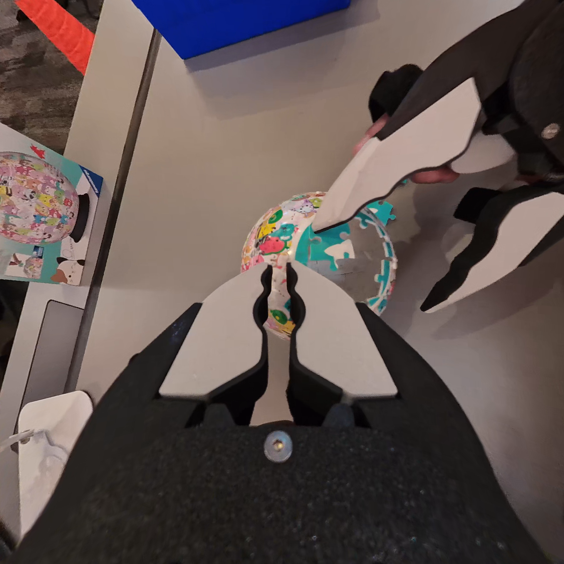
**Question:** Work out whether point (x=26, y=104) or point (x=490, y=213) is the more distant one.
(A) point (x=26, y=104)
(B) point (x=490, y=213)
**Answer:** (A) point (x=26, y=104)

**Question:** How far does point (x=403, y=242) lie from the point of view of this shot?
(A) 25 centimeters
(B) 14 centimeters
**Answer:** (A) 25 centimeters

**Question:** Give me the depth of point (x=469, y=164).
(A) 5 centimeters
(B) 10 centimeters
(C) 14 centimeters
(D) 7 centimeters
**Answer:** (C) 14 centimeters

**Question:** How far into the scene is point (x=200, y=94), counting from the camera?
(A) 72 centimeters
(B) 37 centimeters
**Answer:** (B) 37 centimeters

